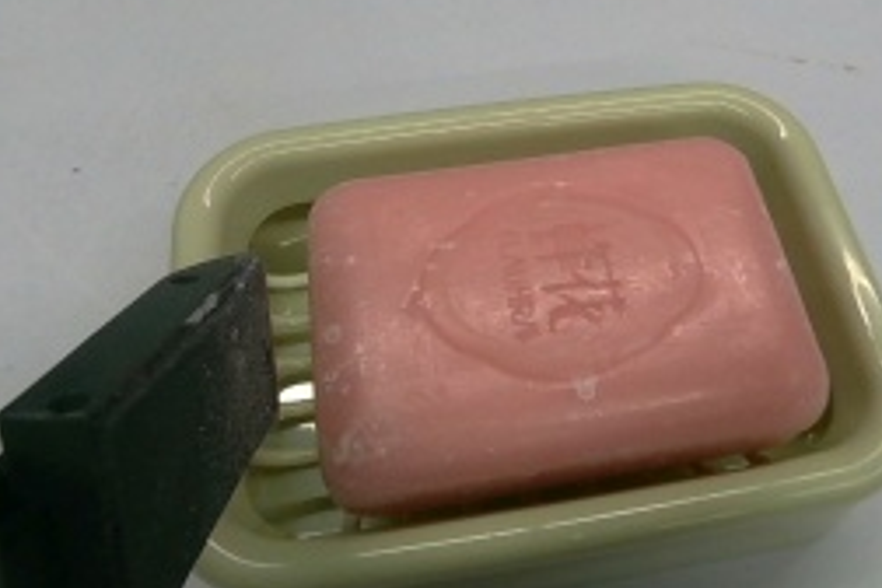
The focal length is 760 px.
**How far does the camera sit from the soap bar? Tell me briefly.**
Close to 4.4 in.

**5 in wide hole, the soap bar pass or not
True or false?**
True.

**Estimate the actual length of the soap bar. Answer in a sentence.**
I'd put the soap bar at 2.9 in.

